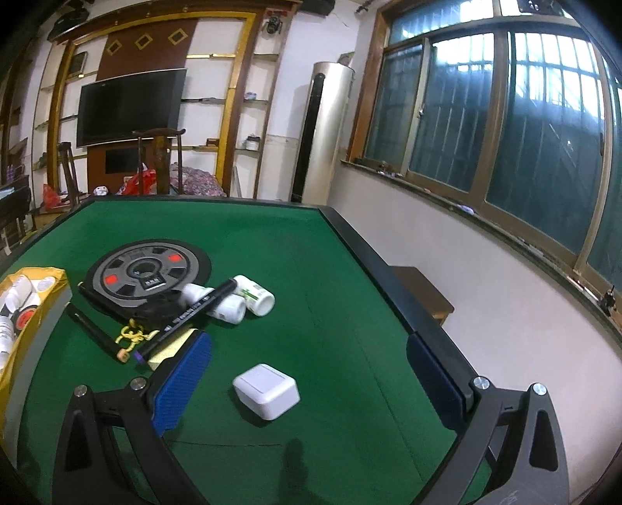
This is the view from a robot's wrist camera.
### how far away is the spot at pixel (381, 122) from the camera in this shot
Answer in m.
1.77 metres

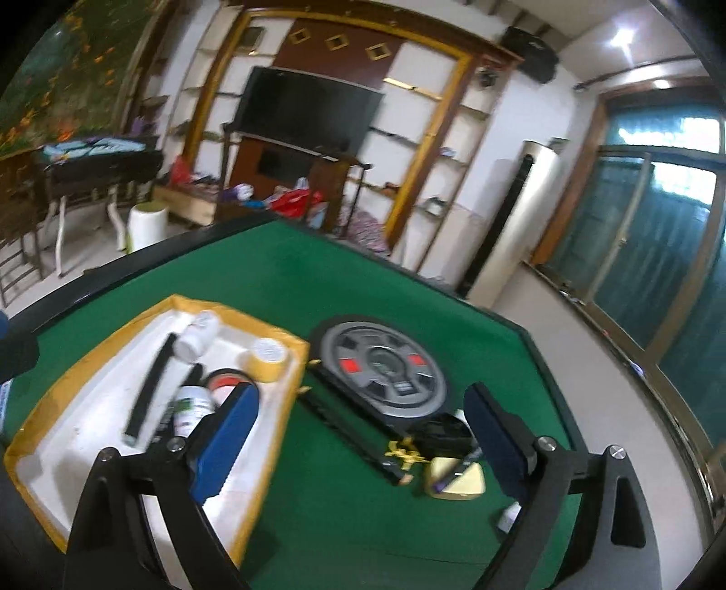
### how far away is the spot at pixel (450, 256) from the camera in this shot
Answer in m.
2.35 metres

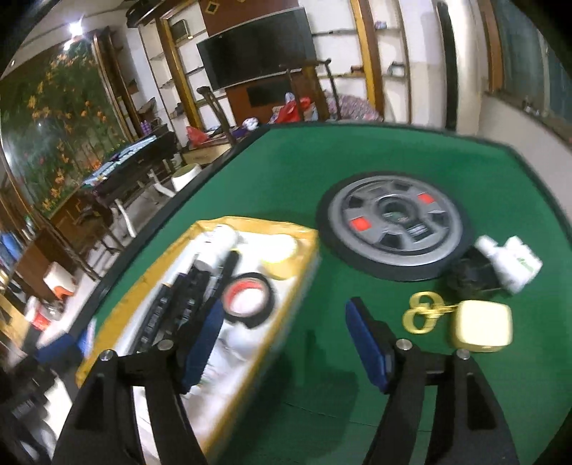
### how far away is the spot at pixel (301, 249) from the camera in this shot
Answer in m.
0.23 metres

